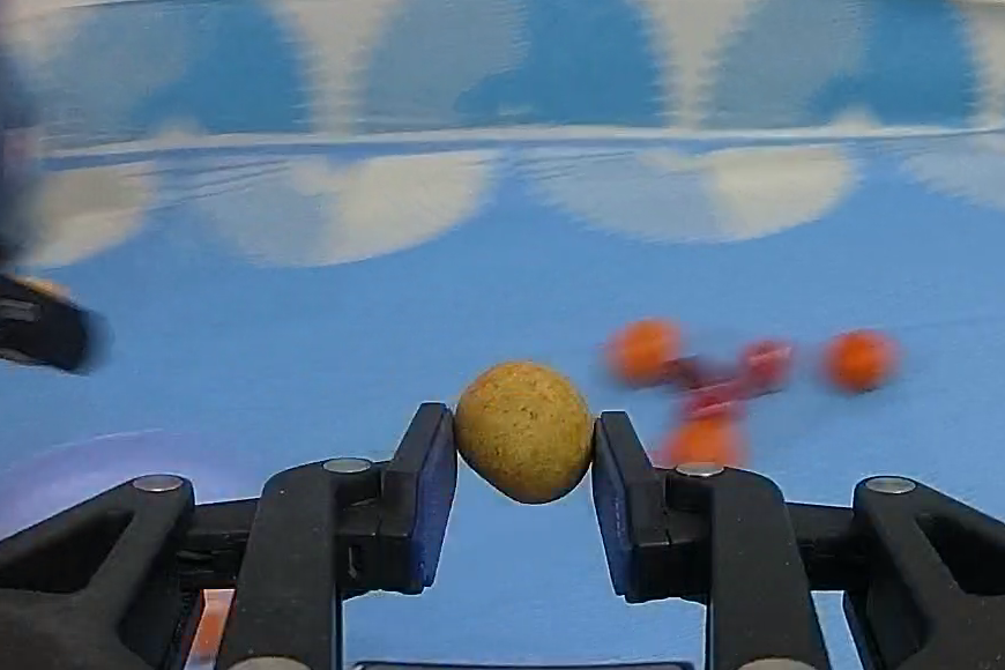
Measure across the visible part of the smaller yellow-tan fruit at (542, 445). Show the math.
Physical span ≈ 2.5 cm
Edges: (475, 378), (579, 482)
Span in the image = √((579 − 475)² + (482 − 378)²) = 147 px
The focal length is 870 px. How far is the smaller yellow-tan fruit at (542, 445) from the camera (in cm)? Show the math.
Distance from the camera = focal length × physical span / span in the image = 870 × 2.5 / 147 = 14.8 cm
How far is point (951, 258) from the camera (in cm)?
56.0
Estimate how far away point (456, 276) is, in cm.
60.9
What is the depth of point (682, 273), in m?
0.58
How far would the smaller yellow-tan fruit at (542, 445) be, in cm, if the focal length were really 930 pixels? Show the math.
Distance from the camera = focal length × physical span / span in the image = 930 × 2.5 / 147 = 15.8 cm
